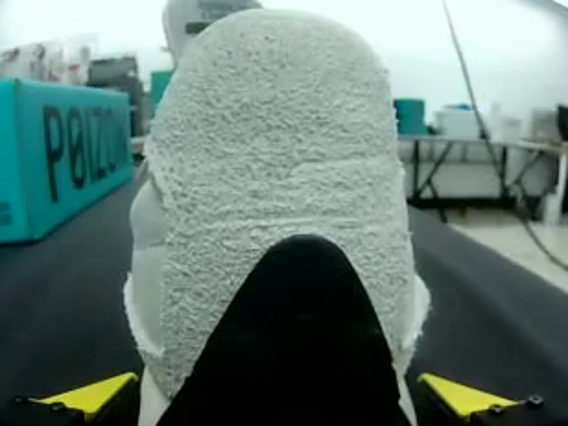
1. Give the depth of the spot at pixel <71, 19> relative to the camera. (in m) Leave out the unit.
2.71
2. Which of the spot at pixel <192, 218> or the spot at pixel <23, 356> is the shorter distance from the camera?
spot at pixel <192, 218>
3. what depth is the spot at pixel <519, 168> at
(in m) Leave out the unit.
3.40
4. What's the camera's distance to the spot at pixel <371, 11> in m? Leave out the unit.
3.03
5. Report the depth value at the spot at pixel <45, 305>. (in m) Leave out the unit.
0.20
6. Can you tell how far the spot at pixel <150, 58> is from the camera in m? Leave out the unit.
2.88
